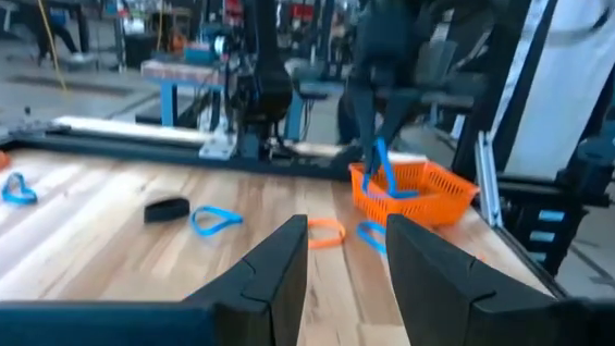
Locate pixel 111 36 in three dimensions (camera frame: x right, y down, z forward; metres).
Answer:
(-2.677, -1.872, 4.862)

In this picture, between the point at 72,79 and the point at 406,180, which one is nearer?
the point at 406,180

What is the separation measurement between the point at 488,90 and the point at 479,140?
3.11 inches

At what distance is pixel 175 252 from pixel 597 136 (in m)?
0.686

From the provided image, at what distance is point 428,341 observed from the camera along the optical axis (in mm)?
76

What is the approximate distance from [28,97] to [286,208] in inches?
170.64

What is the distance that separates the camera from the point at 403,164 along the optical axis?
1.799ft

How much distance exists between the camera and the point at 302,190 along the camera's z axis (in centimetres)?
53.8

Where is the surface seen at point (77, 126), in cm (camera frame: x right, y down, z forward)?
(-40.7, -8.2, 63.4)

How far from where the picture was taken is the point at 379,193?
44.4 centimetres

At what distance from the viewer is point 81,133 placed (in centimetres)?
61.6

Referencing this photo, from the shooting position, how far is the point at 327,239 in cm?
42.5

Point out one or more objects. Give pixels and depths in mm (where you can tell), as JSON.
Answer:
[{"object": "blue band", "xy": [386, 167]}, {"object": "orange basket", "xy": [419, 187], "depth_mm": 560}]

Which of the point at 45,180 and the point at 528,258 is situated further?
the point at 45,180

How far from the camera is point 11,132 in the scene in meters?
0.565

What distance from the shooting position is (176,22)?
488.0 centimetres

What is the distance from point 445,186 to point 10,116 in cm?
385.9

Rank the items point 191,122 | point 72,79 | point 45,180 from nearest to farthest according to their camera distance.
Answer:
point 45,180
point 191,122
point 72,79
